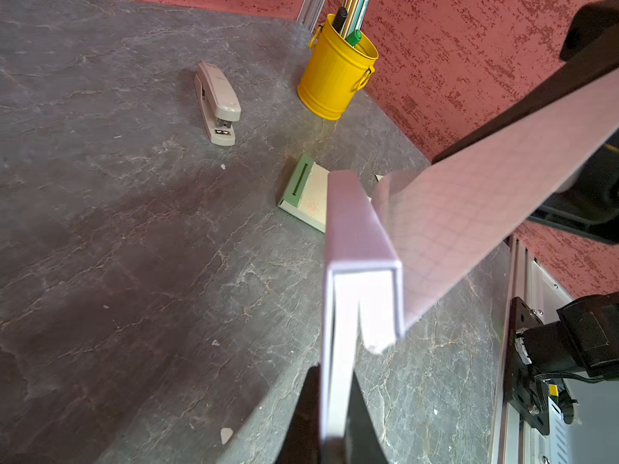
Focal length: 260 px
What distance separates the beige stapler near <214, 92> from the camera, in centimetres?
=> The camera is 29.3 centimetres from the beige stapler near <214, 92>.
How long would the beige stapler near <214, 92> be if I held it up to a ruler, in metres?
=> Roughly 0.098 metres.
